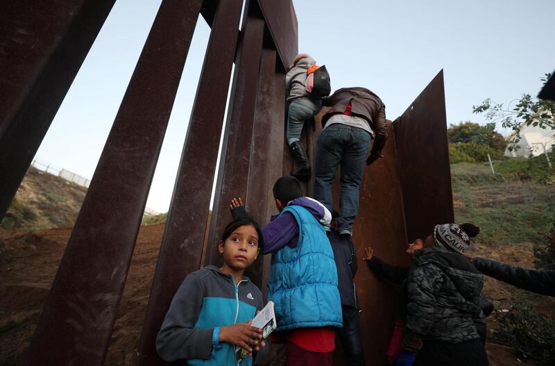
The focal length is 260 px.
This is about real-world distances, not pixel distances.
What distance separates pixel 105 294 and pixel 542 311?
23.9ft

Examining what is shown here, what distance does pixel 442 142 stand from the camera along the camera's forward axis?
2840 mm

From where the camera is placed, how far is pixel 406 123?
3660 millimetres

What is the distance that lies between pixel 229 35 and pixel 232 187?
130 centimetres

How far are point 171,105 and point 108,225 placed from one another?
738mm

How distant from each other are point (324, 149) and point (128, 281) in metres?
4.38

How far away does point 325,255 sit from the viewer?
1.69 meters

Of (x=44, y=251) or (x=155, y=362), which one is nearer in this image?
(x=155, y=362)

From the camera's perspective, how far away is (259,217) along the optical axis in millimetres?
2301

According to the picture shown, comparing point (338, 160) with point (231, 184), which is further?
point (338, 160)

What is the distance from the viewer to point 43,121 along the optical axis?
1.22m

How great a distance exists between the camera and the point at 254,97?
2.55 m

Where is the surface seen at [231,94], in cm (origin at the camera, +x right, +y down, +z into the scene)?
(-44, -84, 249)

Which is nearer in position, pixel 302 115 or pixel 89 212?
pixel 89 212

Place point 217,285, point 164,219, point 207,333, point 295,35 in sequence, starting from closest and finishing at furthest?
point 207,333
point 217,285
point 295,35
point 164,219

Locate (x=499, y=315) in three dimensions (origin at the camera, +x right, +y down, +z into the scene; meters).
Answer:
(3.64, 2.18, 4.32)

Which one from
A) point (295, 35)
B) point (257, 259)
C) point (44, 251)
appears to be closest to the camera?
point (257, 259)

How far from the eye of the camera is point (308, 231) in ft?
5.67

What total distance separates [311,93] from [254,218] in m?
1.62

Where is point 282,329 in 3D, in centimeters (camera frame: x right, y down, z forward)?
(3, 84, 151)

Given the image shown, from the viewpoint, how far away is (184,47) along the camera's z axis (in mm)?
1691

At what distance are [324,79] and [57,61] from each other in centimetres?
238

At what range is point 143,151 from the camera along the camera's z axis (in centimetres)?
135
